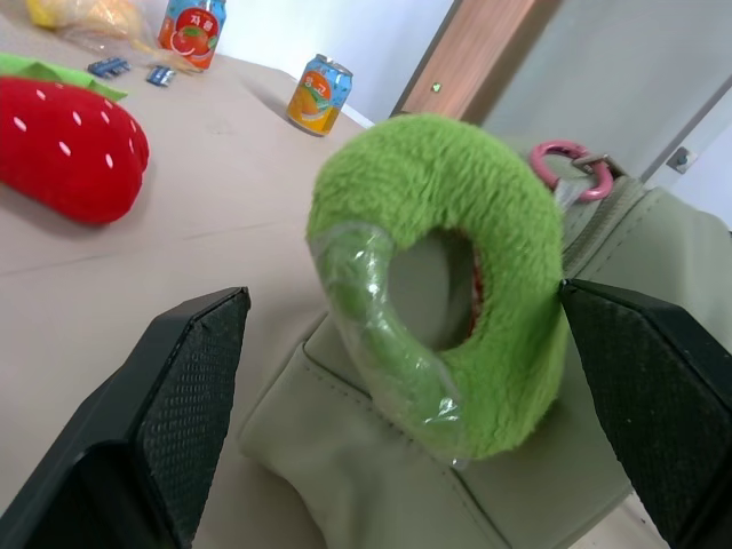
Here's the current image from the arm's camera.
The green plush keychain near <440, 281> lies at roughly 4 in from the camera.
Point <543, 149> lies at roughly 5 in from the camera.
Point <554, 160> lies at roughly 5 in from the camera.
Point <607, 301> lies at roughly 3 in from the camera.
Point <122, 84> lies at roughly 16 in from the camera.
Point <646, 379> lies at roughly 3 in from the camera.
